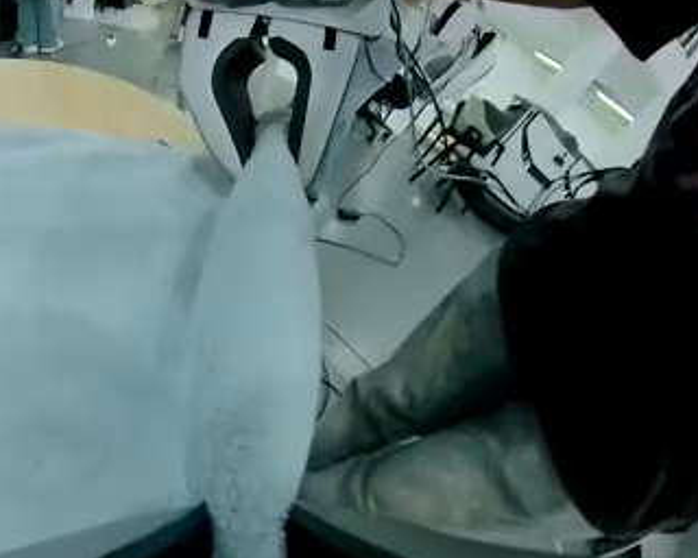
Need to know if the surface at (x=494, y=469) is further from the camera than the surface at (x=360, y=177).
No.
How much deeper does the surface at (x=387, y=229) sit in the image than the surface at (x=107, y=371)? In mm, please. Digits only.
1819
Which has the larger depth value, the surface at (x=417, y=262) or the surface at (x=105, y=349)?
surface at (x=417, y=262)
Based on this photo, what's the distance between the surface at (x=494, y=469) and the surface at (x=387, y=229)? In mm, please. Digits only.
1651
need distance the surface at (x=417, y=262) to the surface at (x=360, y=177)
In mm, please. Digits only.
684
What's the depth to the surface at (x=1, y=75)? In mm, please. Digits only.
188
